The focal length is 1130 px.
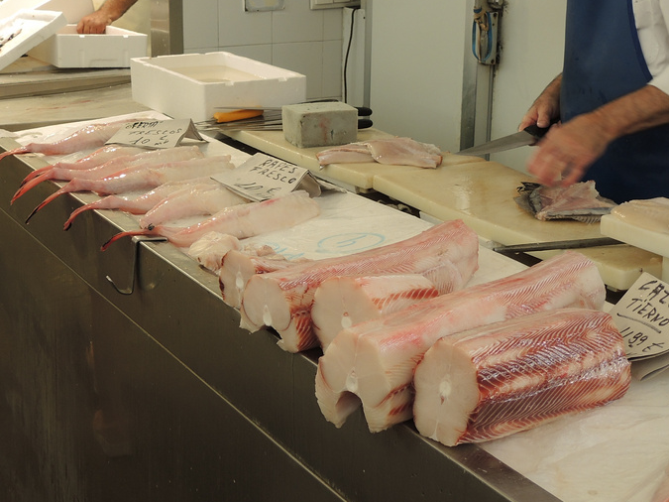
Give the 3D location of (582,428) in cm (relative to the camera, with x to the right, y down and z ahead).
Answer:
(30, 22, 142)

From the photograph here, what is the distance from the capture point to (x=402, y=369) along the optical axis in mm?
1361

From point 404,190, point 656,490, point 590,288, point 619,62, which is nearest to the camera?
point 656,490

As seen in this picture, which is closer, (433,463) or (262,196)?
(433,463)

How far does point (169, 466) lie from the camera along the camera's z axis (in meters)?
2.13

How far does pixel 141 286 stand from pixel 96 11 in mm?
2567

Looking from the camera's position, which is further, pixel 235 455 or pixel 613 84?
pixel 613 84

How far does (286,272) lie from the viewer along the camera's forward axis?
1.66 metres

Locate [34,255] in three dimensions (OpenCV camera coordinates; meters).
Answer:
(-0.73, 0.01, 2.74)

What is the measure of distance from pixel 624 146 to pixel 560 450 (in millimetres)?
1762

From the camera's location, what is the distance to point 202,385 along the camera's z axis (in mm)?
1944

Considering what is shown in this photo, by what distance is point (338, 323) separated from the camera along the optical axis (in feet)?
5.00

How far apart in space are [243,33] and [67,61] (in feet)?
2.39

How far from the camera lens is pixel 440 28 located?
4.41 metres

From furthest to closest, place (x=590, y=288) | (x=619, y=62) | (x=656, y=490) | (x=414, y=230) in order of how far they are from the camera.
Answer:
1. (x=619, y=62)
2. (x=414, y=230)
3. (x=590, y=288)
4. (x=656, y=490)

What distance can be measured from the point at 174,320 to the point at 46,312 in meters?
0.81

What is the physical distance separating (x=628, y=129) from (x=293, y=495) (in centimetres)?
142

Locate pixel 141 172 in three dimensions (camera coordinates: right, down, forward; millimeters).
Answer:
(-414, -168, 2400)

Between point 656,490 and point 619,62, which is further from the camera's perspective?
point 619,62

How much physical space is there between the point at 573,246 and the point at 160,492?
0.92 m

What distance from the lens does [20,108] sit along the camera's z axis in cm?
353

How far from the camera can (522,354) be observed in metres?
1.35

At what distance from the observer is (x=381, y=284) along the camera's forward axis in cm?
154
